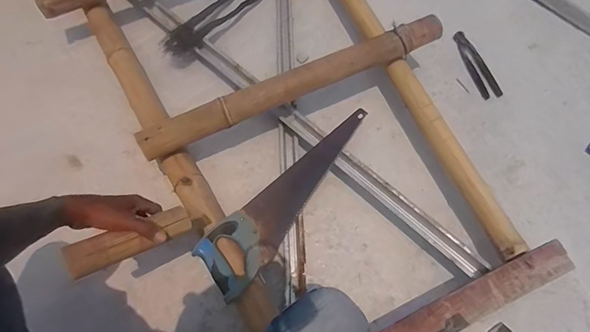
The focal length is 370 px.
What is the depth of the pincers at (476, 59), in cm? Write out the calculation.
Edge pixels: (457, 31), (497, 97)
True size: about 21.1 cm
Size in the image = sqrt((497 - 457)^2 + (97 - 31)^2) = 77 px
Distance = focal length * true size / size in the image = 370 * 21.1 / 77 = 101.4 cm
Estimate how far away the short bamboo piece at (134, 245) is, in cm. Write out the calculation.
Edge pixels: (66, 264), (189, 216)
True size: about 20.9 cm
Size in the image = sqrt((189 - 66)^2 + (264 - 216)^2) = 132 px
Distance = focal length * true size / size in the image = 370 * 20.9 / 132 = 58.6 cm
